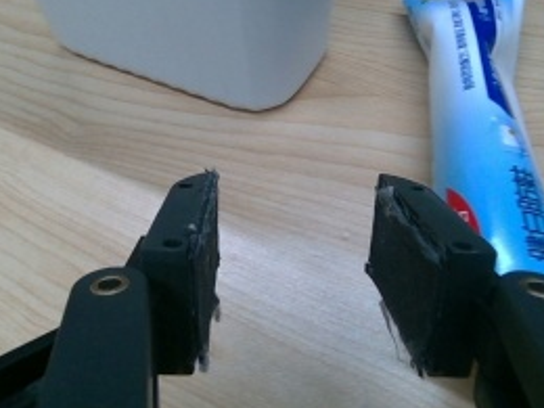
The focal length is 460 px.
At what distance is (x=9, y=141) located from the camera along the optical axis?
203mm

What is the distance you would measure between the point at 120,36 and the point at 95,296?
0.555ft

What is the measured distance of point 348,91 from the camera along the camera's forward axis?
21.3cm

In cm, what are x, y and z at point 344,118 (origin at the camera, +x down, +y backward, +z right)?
(-3.8, -20.3, 3.2)

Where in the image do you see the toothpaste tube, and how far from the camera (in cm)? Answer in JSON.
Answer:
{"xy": [486, 122], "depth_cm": 14.8}

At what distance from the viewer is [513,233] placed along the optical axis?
12.4 cm

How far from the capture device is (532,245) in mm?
121

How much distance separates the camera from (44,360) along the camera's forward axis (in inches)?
2.67

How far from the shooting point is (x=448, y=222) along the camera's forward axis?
82 mm

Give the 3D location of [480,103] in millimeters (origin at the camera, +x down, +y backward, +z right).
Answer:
(-34, -153, 70)

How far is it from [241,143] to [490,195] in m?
0.102

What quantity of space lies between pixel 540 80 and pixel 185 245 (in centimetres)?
20.5

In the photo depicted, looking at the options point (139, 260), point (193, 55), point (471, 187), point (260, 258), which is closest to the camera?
point (139, 260)

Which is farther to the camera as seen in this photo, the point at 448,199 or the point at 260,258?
the point at 260,258

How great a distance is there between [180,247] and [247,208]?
102mm

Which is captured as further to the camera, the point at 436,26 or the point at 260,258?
the point at 436,26

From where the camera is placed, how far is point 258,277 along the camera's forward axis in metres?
0.160

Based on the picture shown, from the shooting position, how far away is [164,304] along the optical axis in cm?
7.6
